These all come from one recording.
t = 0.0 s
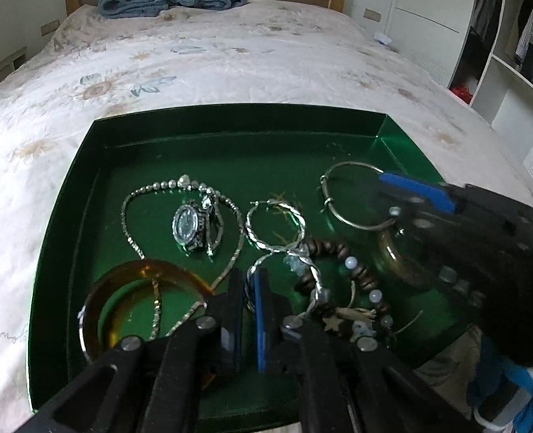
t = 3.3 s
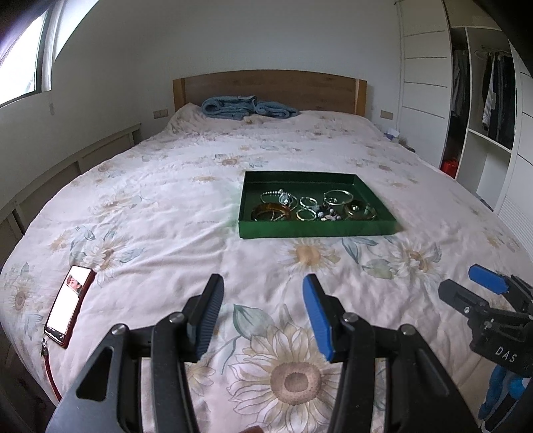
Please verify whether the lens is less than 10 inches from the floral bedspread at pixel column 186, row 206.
no
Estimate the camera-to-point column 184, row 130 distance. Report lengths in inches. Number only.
50.7
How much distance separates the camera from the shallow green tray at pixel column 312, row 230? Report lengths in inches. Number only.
13.4
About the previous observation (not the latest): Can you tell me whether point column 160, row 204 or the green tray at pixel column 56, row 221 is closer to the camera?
green tray at pixel column 56, row 221
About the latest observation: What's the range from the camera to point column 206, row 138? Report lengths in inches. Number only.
42.0
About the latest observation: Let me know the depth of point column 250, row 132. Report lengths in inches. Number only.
44.9
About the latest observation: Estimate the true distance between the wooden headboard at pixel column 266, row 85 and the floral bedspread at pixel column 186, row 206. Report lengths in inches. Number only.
65.2
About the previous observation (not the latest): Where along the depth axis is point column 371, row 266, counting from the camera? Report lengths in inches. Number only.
5.8
